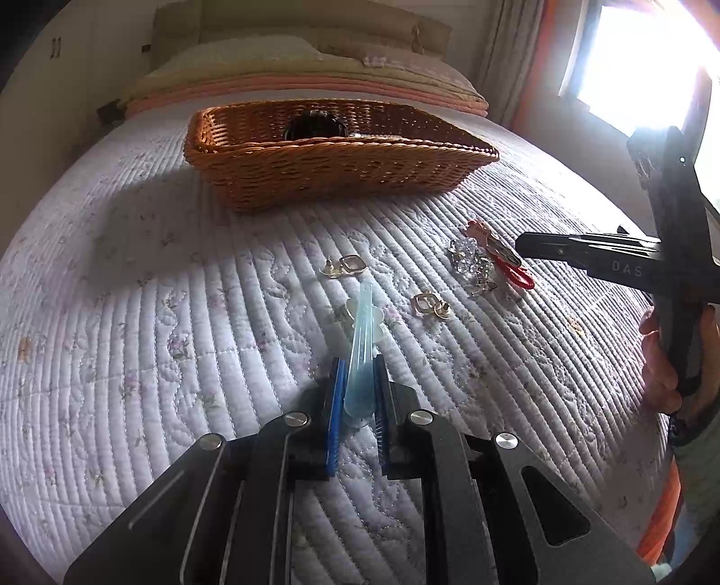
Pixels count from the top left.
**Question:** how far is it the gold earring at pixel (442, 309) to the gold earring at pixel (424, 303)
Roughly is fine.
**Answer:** 0.01 m

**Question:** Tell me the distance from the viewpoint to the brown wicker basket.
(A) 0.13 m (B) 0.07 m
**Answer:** A

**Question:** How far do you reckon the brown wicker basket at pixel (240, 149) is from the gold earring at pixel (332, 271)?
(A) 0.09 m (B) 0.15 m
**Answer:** A

